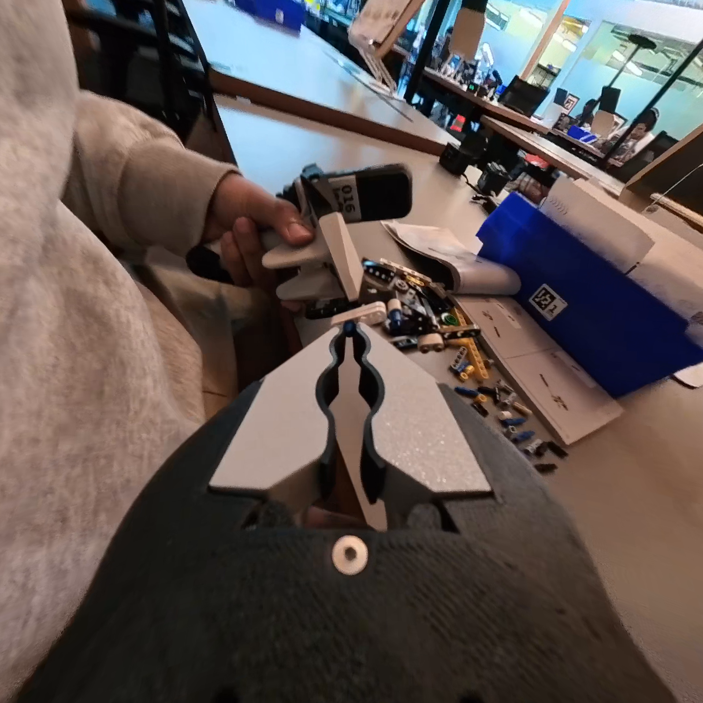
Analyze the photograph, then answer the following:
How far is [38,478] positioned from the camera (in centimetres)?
10.5

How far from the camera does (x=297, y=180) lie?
25.5cm

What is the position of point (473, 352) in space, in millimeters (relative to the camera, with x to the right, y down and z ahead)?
(123, 1, 299)

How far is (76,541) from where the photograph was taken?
4.30 inches

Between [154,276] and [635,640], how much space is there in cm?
44.6

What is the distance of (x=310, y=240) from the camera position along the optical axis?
196mm

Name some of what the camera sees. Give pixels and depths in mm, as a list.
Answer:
- blue box (593, 304): 331 mm
- small blue pin (348, 328): 133 mm

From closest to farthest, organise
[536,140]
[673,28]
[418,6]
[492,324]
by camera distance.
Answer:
[492,324] < [418,6] < [536,140] < [673,28]

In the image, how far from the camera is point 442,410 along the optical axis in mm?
84

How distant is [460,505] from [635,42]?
729.5 cm

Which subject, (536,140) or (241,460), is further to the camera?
(536,140)

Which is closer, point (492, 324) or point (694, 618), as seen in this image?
point (694, 618)

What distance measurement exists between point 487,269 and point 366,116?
2.086ft

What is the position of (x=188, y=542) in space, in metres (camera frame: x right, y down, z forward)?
(-0.030, 0.036, 0.055)

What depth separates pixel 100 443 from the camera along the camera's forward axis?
0.421 feet

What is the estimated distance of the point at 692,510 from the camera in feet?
0.854

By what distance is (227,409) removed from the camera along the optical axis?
84mm

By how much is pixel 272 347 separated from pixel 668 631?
0.346m
